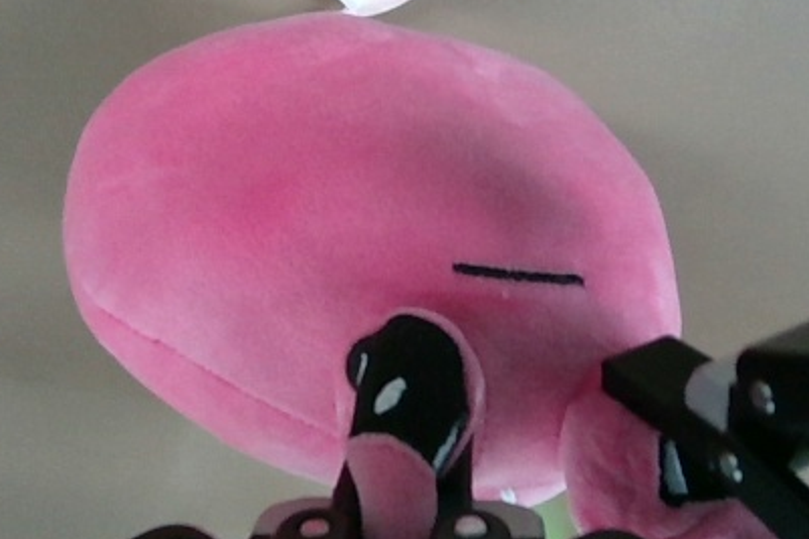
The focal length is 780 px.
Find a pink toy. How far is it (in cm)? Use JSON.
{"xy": [303, 182], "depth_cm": 18.4}
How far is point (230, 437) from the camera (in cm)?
18.3
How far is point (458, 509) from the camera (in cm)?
12.7
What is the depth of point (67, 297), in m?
0.494
